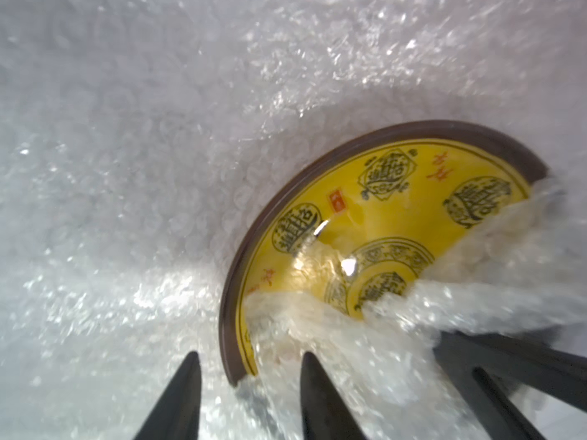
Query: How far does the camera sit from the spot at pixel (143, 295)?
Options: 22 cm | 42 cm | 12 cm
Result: 12 cm
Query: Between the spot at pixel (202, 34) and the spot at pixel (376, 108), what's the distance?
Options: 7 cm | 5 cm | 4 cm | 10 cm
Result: 7 cm
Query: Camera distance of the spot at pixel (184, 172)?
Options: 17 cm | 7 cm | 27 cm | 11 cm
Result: 11 cm
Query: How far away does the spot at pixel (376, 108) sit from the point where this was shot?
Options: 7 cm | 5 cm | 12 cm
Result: 12 cm
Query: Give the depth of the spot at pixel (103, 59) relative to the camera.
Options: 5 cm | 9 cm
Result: 9 cm
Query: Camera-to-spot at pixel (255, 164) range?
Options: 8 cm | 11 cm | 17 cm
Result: 11 cm
